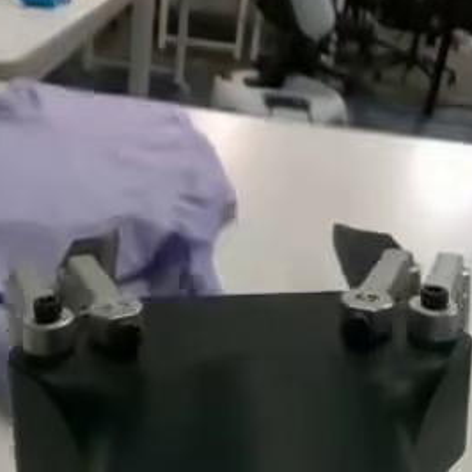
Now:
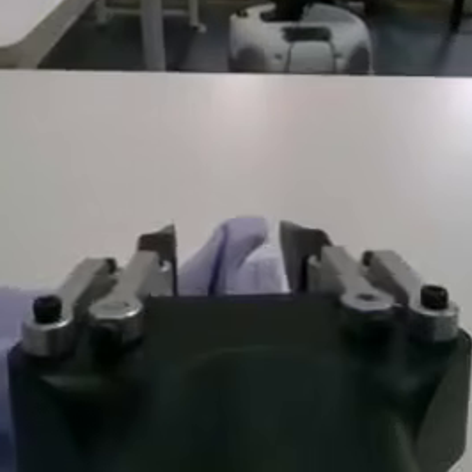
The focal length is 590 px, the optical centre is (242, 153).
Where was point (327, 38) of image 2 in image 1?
[306, 107]
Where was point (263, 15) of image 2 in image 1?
[246, 80]
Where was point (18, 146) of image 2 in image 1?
[9, 150]
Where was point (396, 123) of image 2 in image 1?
[374, 172]
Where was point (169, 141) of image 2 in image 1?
[157, 162]
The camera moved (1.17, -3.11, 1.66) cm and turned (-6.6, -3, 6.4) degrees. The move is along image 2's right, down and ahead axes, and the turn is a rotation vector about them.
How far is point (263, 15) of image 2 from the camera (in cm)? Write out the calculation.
In image 1: (246, 80)
Lens distortion: small
Without the rotation = (246, 80) rotated by (6.6, 3, -6.4) degrees = (265, 8)
Shift in y = 8 - 15 = -7 px, too small to triangulate
Depth by eye ≈ 242.8 cm
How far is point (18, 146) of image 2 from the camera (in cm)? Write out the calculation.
In image 1: (9, 150)
Lens distortion: small
Without the rotation = (9, 150) rotated by (6.6, 3, -6.4) degrees = (40, 107)
Shift in y = 107 - 146 = -39 px
Pixels from centre = 107 - 153 = -46 px
Depth = (focal length * move down - pixels from centre * move ahead) / shift = (590 * (-3.11) - (-46) * 1.66) / (-39) = (-1834.9 - (-76.36)) / (-39) = -1758.54 / (-39) = 45.1 cm
